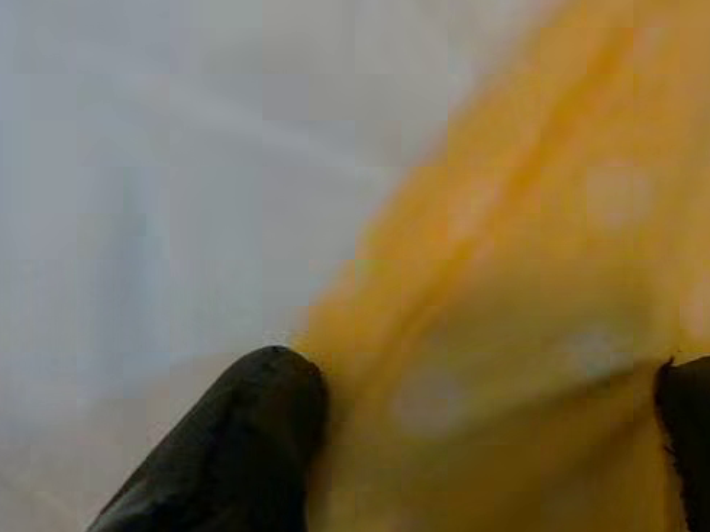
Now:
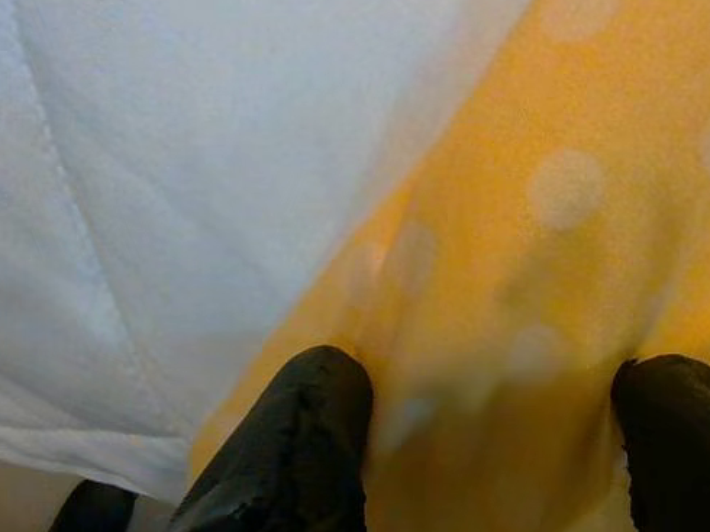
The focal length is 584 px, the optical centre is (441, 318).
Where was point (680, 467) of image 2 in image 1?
on the gripper
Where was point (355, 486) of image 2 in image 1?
on the gripper
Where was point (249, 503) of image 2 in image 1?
on the gripper
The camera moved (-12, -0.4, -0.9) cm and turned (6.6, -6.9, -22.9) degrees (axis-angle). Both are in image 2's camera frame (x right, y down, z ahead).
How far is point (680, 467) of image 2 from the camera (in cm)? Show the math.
Same point in image 1: it moves with the camera, so can't triangulate
Estimated depth ≈ 7.7 cm
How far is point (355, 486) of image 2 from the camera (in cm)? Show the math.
Same point in image 1: it moves with the camera, so can't triangulate
Estimated depth ≈ 7.5 cm
